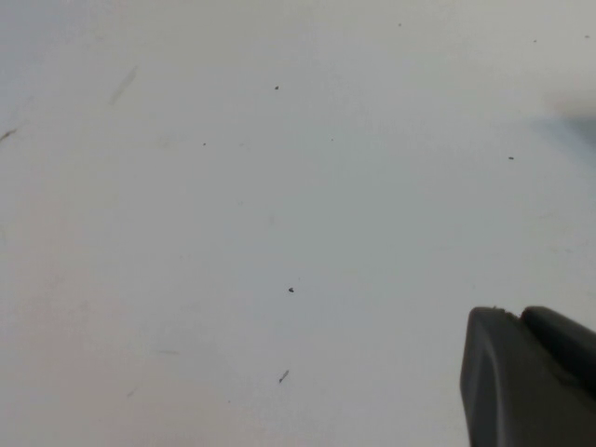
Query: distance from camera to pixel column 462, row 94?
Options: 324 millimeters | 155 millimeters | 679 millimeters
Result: 324 millimeters
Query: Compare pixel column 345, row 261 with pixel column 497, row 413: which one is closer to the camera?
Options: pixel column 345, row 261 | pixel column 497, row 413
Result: pixel column 497, row 413
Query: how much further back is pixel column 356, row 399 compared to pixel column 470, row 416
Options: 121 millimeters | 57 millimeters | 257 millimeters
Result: 121 millimeters
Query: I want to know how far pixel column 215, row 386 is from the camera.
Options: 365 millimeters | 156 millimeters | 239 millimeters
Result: 239 millimeters
